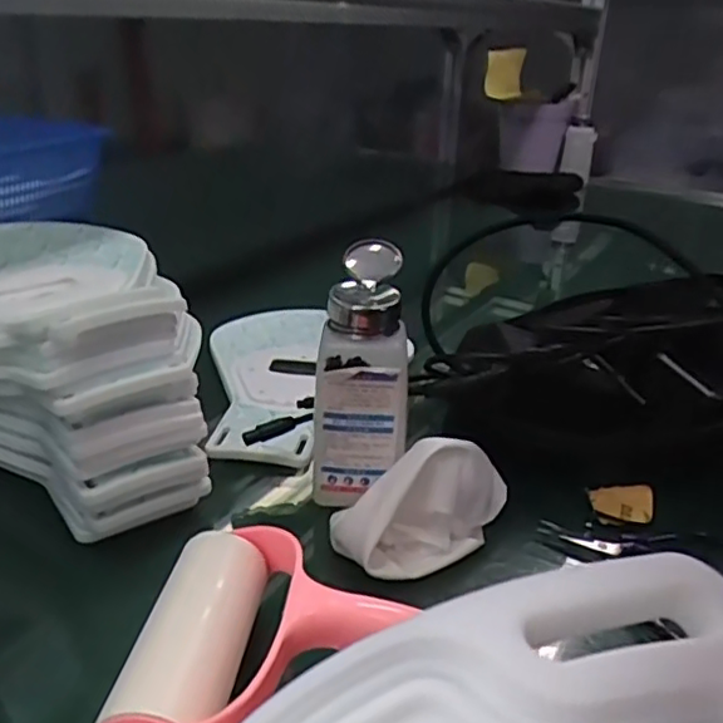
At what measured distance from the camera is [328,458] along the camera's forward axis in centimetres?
40.8

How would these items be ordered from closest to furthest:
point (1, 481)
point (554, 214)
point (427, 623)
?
point (427, 623), point (1, 481), point (554, 214)

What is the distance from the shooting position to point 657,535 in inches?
15.91

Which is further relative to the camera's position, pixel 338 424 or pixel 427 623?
pixel 338 424

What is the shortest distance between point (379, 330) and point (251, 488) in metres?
0.15

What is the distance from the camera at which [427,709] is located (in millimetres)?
73

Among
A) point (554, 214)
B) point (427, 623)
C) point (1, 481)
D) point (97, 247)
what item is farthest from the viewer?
point (554, 214)

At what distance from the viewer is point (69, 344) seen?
33.5 cm

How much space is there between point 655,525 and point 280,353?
1.059 feet

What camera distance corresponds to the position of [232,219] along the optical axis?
6.218 feet

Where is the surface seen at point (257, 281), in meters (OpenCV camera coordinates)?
(-0.276, -0.213, 1.911)

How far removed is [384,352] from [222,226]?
1.66 meters

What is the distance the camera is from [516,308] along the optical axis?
151.8 cm

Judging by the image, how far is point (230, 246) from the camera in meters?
1.92

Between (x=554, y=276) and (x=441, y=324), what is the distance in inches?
9.61

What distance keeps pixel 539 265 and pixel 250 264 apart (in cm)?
83.4

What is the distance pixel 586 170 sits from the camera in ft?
4.63

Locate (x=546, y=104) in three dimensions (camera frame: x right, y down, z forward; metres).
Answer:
(0.298, -0.413, 1.151)

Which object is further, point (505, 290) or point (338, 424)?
point (505, 290)

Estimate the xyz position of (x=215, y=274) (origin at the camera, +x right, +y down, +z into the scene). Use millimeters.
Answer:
(-413, -247, 2024)

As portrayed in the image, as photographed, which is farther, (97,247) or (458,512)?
(97,247)

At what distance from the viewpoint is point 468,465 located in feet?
1.24
